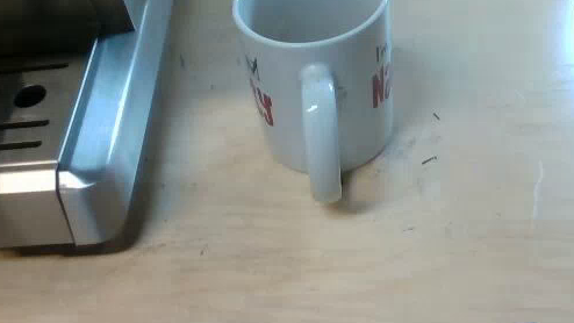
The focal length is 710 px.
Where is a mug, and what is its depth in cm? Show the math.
Pixel: (359, 115)
Edges: (248, 79), (390, 75)
Span in pixels = √((390 - 248)² + (79 - 75)²) = 142 px
True span ≈ 7.7 cm
Distance from the camera = focal length × true span / span in pixels = 710 × 7.7 / 142 = 38.5 cm
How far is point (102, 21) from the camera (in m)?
0.43
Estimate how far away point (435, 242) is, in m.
0.38
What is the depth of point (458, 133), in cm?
42.8
